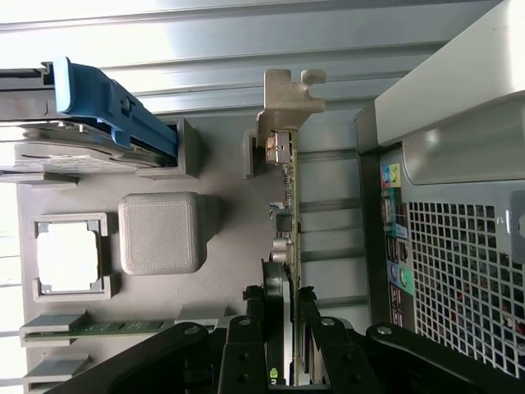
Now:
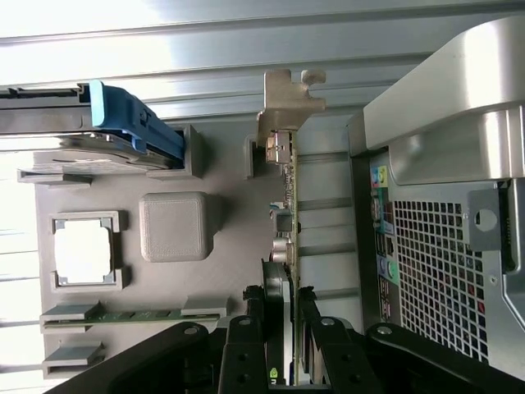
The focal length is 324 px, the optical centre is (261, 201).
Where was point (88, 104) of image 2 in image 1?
[52, 86]
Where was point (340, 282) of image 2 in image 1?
[346, 290]
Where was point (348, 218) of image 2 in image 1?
[355, 221]
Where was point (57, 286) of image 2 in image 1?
[40, 294]
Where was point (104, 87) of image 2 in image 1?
[71, 65]
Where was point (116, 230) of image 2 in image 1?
[105, 233]
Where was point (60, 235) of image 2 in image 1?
[43, 240]
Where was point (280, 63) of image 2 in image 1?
[283, 53]
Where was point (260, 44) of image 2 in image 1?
[260, 33]
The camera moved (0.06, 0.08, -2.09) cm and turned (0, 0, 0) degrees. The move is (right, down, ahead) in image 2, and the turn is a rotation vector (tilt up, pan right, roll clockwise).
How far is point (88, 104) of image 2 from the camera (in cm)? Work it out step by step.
Match in image 1: (52, 86)
Lens distortion: small
Without the rotation = (52, 86) rotated by (0, 0, 0) degrees = (52, 86)
Parallax in x = 52 - 88 = -36 px
Pixels from centre = 52 - 261 = -209 px
Depth = (focal length * move right - pixels from centre * move ahead) / parallax = (324 * 0.06 - (-209) * (-2.09)) / (-36) = (19.44 - 436.81) / (-36) = -417.37 / (-36) = 11.6 cm
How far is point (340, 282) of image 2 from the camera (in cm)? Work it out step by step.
Match in image 1: (346, 290)
Lens distortion: small
Without the rotation = (346, 290) rotated by (0, 0, 0) degrees = (346, 290)
Parallax in y = 290 - 282 = 8 px, too small to triangulate
Depth ~ 28.1 cm
